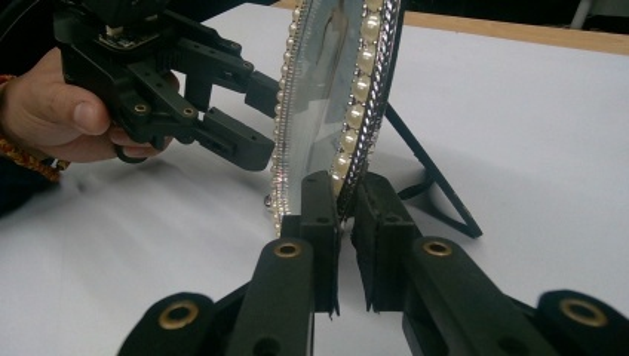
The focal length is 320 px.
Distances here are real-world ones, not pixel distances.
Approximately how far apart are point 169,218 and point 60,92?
10.3 cm

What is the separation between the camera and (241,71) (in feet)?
0.736

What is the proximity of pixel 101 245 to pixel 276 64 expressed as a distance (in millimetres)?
267

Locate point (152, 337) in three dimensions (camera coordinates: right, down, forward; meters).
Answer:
(-0.025, 0.025, 0.050)

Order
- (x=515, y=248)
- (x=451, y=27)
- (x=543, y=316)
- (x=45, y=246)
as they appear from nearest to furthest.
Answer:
(x=543, y=316), (x=515, y=248), (x=45, y=246), (x=451, y=27)

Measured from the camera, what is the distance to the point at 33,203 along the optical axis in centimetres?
26.3

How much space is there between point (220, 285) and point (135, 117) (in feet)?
0.356

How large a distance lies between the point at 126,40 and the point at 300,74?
0.110 m

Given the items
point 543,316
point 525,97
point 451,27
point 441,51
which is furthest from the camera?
point 451,27

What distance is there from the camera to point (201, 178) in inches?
10.22

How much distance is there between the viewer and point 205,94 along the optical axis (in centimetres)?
23.8

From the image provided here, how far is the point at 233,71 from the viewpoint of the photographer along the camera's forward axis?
0.225 metres

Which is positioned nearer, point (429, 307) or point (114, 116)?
point (429, 307)

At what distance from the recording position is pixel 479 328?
1.94 inches

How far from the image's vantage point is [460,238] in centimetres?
19.0

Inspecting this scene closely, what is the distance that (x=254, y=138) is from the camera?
192 mm

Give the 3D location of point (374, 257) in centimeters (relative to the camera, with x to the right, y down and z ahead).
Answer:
(1.5, 1.9, 7.8)

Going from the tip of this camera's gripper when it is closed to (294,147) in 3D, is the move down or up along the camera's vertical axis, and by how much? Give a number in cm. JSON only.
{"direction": "up", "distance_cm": 2.4}

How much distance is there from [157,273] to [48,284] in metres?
0.074

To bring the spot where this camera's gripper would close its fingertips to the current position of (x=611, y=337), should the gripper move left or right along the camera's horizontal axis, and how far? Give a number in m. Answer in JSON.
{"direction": "right", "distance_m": 0.035}

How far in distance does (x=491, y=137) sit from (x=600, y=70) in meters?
0.145

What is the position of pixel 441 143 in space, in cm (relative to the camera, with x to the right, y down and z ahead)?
(9.9, -2.7, 25.1)

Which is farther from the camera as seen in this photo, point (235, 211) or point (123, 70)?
point (235, 211)

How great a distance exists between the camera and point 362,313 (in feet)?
0.548

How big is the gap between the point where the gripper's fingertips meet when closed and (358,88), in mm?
40

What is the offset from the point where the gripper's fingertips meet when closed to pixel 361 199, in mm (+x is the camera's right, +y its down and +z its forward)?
(4, 0, -21)

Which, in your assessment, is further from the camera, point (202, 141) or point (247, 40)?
point (247, 40)
